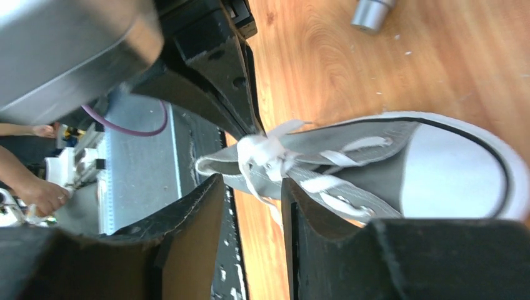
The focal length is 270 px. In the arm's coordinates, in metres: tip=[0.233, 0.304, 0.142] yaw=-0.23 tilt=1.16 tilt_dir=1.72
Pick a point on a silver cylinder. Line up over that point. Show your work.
Silver cylinder: pixel (370, 12)
Where the gripper would land: (312, 181)
Gap right in the image ≈ 0.039 m
Gap up in the image ≈ 0.135 m
Image right, in the arm's axes = (cos(yaw), sin(yaw)) = (cos(-0.23), sin(-0.23)) = (0.974, -0.228)
Image up, in the arm's axes = (-sin(yaw), cos(yaw)) = (0.228, 0.974)
Move = gap right · image right + gap up · image up = 0.039 · (0.974, -0.228) + 0.135 · (0.228, 0.974) = (0.069, 0.123) m
New position = tip + move = (0.233, 0.304) + (0.069, 0.123) = (0.302, 0.427) m
Length of the move = √(0.069² + 0.123²) = 0.141 m
Lined up already (within 0.02 m)? 0.141 ≥ 0.02, so no
